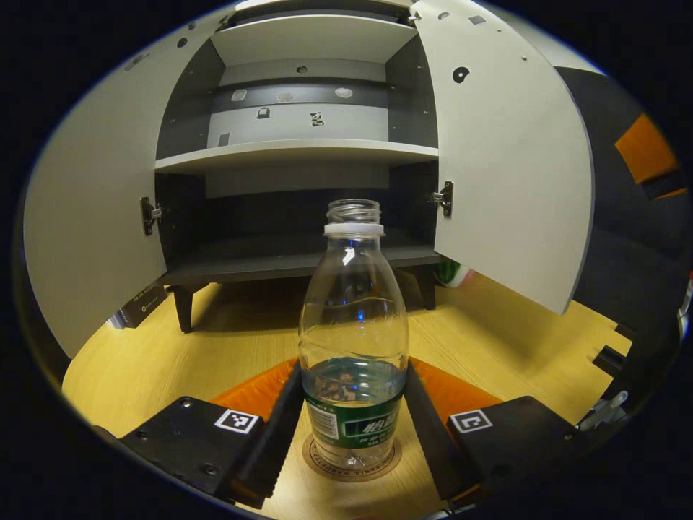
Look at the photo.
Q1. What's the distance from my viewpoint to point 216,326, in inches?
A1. 13.7

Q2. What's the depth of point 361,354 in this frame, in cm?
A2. 10.2

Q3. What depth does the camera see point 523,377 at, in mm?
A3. 212

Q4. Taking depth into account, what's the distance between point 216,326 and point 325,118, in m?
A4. 0.613

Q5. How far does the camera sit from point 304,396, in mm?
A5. 114

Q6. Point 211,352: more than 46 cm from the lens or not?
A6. no

